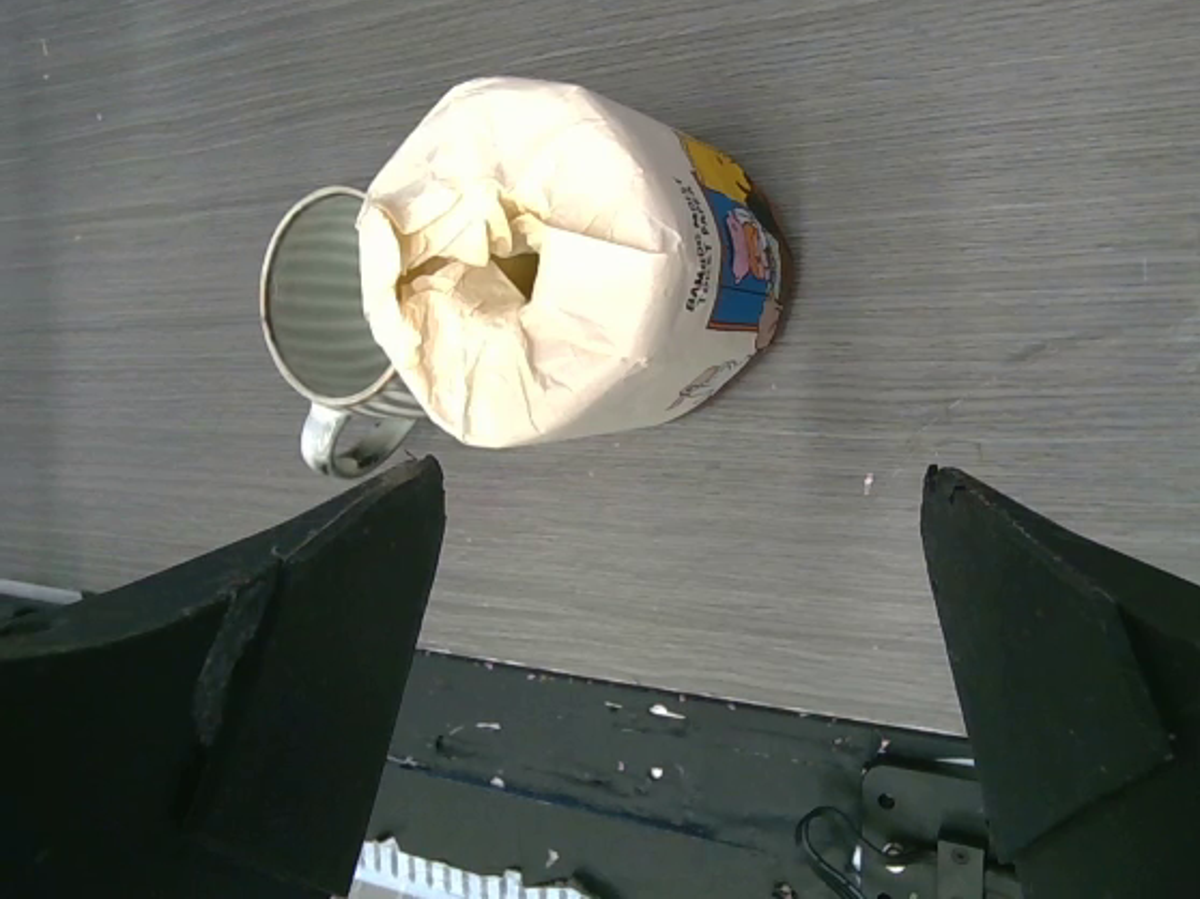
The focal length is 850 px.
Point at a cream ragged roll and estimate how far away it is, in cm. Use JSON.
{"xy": [652, 297], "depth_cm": 23.6}
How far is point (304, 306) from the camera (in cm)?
35.9
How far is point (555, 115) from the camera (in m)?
0.244
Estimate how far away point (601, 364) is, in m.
0.243
